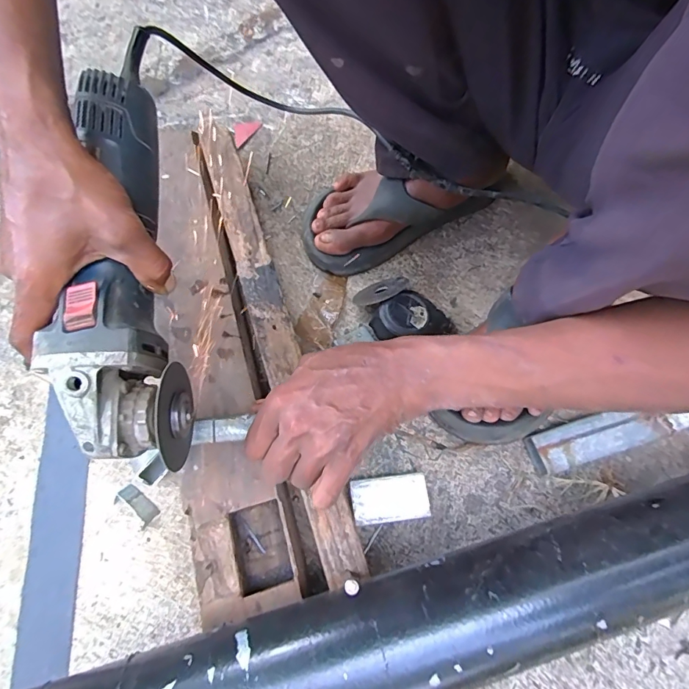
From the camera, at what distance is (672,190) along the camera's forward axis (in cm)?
15.1

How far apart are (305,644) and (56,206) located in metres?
0.29

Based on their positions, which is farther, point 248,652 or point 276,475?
point 276,475

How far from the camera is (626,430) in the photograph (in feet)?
1.32

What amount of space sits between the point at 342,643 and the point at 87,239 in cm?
27.9

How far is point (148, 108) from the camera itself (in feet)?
1.04

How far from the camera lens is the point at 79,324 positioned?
0.26m

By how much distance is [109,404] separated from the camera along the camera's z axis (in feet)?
0.85

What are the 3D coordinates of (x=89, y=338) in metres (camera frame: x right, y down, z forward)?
(-0.153, -0.004, 0.258)

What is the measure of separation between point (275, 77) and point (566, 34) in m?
0.40

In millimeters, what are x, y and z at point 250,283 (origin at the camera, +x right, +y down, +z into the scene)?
(-90, -58, 413)

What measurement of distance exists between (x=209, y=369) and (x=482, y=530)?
0.28 meters

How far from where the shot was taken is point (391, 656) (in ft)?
0.80

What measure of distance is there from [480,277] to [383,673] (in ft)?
1.25

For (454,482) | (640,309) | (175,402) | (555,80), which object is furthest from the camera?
(454,482)

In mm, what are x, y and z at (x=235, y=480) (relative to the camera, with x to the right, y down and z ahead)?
(-87, 109, 344)

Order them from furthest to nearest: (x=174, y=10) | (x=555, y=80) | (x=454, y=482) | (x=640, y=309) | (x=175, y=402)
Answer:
(x=174, y=10) → (x=454, y=482) → (x=555, y=80) → (x=175, y=402) → (x=640, y=309)

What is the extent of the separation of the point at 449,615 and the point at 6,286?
527mm

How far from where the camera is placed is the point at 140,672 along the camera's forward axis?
24.8 centimetres

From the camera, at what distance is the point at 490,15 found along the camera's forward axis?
0.924ft

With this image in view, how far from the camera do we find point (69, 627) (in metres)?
0.35

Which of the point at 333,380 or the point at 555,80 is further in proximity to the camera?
the point at 555,80
